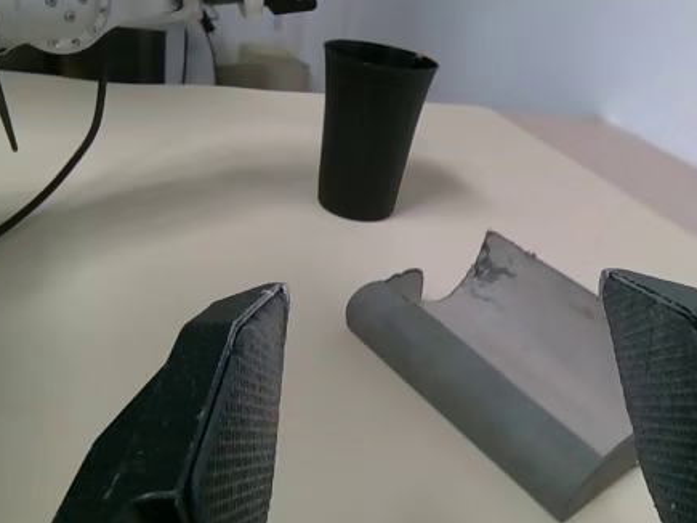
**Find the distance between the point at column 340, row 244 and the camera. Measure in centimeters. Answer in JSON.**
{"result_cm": 44.0}

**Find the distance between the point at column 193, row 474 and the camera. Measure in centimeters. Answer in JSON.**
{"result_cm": 6.1}

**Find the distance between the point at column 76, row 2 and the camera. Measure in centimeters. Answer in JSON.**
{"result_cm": 33.6}

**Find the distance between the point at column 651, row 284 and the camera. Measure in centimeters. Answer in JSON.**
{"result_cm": 8.7}

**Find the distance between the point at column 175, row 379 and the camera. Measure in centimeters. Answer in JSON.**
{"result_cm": 7.1}

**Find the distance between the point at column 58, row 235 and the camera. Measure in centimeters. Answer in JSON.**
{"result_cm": 39.4}

